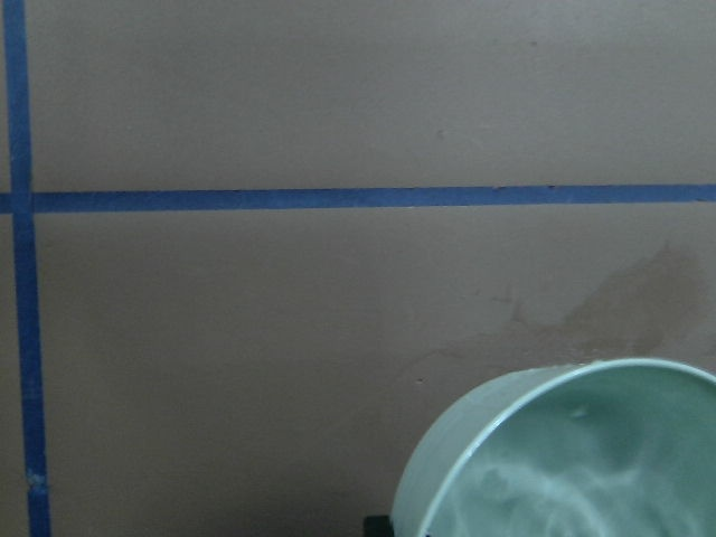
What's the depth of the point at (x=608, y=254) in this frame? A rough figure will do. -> 28 centimeters
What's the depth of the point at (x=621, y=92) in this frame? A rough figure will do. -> 28 centimeters
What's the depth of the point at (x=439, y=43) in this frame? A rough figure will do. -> 27 centimeters
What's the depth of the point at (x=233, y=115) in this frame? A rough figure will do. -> 26 centimeters
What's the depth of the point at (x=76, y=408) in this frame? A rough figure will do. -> 25 centimeters
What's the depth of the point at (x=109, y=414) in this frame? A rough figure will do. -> 25 centimeters
